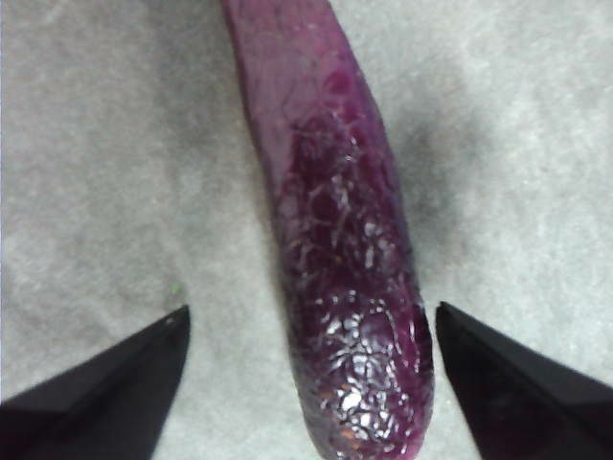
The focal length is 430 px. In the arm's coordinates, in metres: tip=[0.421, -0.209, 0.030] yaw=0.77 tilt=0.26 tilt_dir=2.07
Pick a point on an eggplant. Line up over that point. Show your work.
Eggplant: pixel (340, 260)
Spot straight below the gripper: (313, 318)
Offset right in the image ≈ 0.005 m
Offset up in the image ≈ 0.022 m
Image right, in the arm's axes = (cos(yaw), sin(yaw)) = (cos(0.77), sin(0.77)) = (0.718, 0.696)
Image up, in the arm's axes = (-sin(yaw), cos(yaw)) = (-0.696, 0.718)
Move = offset right × image right + offset up × image up = 0.005 × (0.718, 0.696) + 0.022 × (-0.696, 0.718) = (-0.012, 0.019) m
Target = tip + move = (0.421, -0.209) + (-0.012, 0.019) = (0.409, -0.190) m
Distance to move = √((-0.012)² + 0.019²) = 0.022 m
Lined up already (within 0.02 m)? 0.022 ≥ 0.02, so no
